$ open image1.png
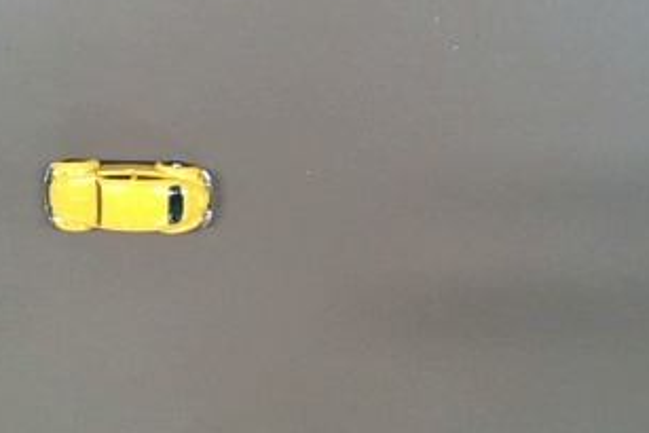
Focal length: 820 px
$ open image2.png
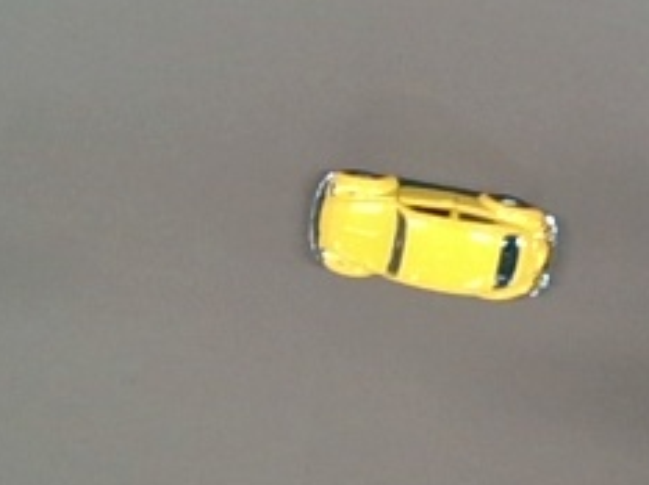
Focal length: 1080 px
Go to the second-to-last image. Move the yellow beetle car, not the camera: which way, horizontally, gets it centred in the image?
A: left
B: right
B
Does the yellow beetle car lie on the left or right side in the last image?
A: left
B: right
B
